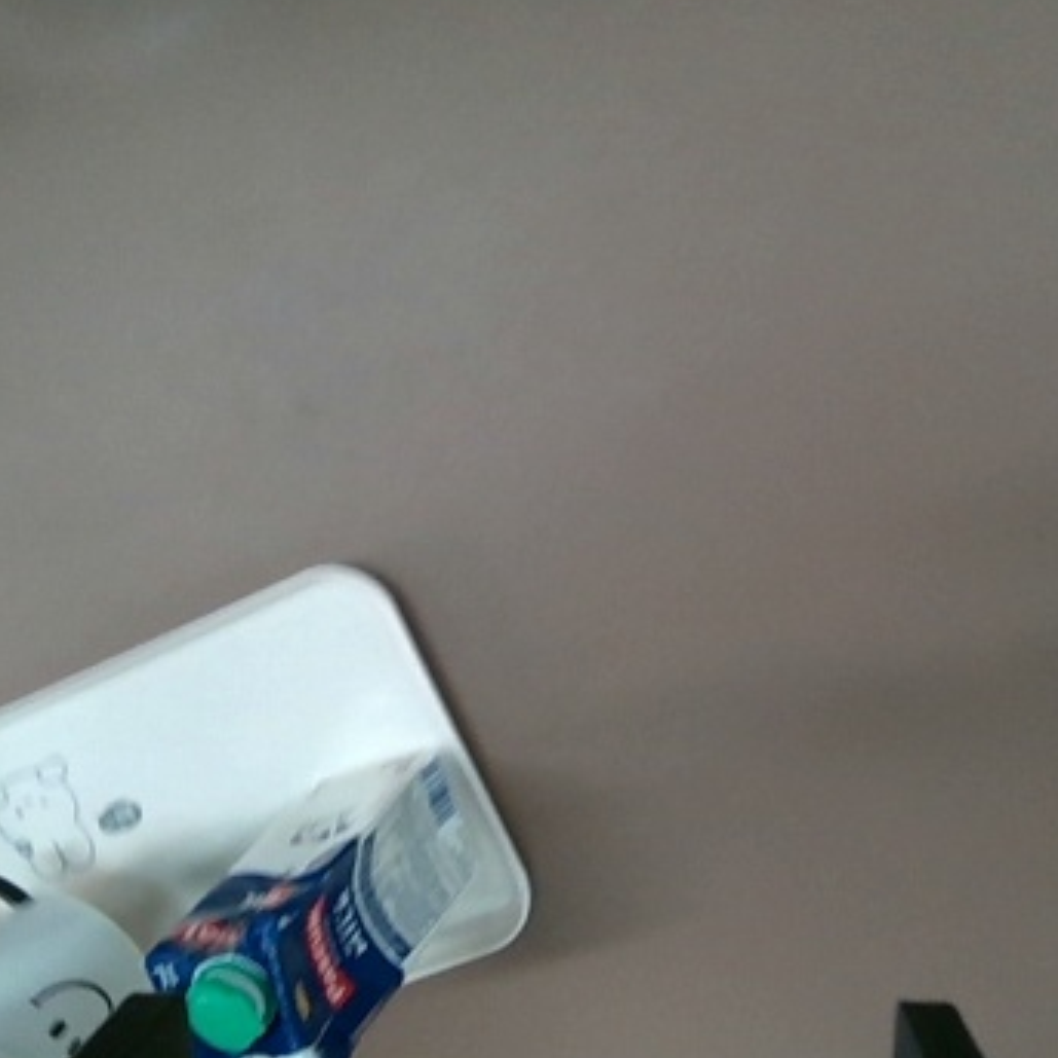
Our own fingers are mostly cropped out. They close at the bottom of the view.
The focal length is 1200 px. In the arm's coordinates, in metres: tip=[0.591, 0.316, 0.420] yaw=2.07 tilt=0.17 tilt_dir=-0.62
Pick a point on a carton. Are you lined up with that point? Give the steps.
Carton: pixel (303, 948)
Spot straight below the gripper: (732, 557)
Gap right in the picture ≈ -0.152 m
Gap up in the picture ≈ -0.126 m
Picture right, in the arm's axes = (cos(yaw), sin(yaw)) = (cos(2.07), sin(2.07)) = (-0.479, 0.878)
Picture up, in the arm's axes = (-sin(yaw), cos(yaw)) = (-0.878, -0.479)
Move = gap right × picture right + gap up × picture up = -0.152 × (-0.479, 0.878) + (-0.126) × (-0.878, -0.479) = (0.183, -0.073) m
Goal = tip + move = (0.591, 0.316) + (0.183, -0.073) = (0.774, 0.243) m
Distance to move = √(0.183² + (-0.073)²) = 0.197 m
Lined up (within 0.02 m)? 0.197 ≥ 0.02, so no
